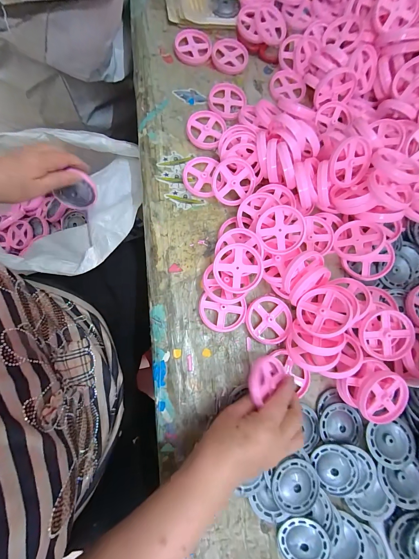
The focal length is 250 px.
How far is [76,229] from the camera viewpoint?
1.299 ft

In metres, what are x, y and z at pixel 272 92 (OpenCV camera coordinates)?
(0.112, -0.333, 0.442)

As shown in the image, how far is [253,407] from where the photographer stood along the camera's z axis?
272 mm

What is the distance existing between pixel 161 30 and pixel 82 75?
0.17m

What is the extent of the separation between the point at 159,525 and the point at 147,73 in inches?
24.23

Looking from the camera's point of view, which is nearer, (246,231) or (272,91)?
(246,231)

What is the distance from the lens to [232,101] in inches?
16.75

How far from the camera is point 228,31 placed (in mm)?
480

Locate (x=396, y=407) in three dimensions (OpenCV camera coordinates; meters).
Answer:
(0.232, 0.159, 0.306)

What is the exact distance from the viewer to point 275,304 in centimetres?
35.3

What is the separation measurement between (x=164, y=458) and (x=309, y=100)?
23.99 inches

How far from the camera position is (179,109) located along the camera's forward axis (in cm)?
41.4

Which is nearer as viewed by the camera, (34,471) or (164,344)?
(34,471)

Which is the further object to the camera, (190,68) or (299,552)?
(190,68)

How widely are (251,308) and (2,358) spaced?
26.5 centimetres

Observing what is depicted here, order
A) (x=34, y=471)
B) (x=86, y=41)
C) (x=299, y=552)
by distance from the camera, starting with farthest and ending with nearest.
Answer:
(x=86, y=41), (x=299, y=552), (x=34, y=471)

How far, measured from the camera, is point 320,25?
463 mm

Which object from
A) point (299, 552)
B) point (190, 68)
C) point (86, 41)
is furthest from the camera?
point (190, 68)

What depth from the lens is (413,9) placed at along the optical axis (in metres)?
0.40

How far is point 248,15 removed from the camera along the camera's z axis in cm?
45.6

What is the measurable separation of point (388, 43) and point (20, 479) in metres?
0.71

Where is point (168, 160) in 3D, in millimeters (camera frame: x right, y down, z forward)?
(-65, -190, 394)

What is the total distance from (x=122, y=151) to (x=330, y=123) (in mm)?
358
